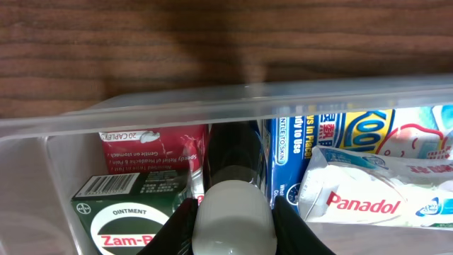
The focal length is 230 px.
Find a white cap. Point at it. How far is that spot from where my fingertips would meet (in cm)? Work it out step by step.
Where the fingertips would meet: pixel (225, 209), depth ≈ 9.5 cm
White cap: pixel (233, 230), depth ≈ 7.1 cm
Ahead = object depth - fingertip depth = 7.1 - 9.5 = -2.4 cm
Right of the fingertips ≈ 0.3 cm
Down from the fingertips ≈ -0.2 cm
Straight-line distance = √(ahead² + right² + down²) = √((-2.4)² + 0.3² + (-0.2)²) = 2.4 cm
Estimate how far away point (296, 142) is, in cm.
15.6
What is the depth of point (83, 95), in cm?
16.6
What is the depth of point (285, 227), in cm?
6.7
